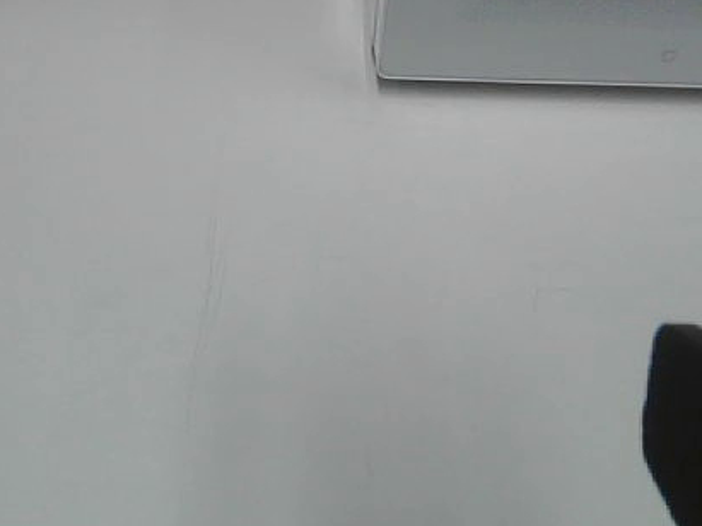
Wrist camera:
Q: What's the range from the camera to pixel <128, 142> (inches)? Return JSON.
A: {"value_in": 20}
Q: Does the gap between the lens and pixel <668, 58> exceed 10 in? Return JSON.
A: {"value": true}
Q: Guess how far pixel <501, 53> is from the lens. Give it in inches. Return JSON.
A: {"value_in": 20}
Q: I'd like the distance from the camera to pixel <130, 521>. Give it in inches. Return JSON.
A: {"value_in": 14}
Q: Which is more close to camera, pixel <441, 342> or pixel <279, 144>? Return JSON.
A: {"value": "pixel <441, 342>"}
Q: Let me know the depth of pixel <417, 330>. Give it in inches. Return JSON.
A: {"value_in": 17}
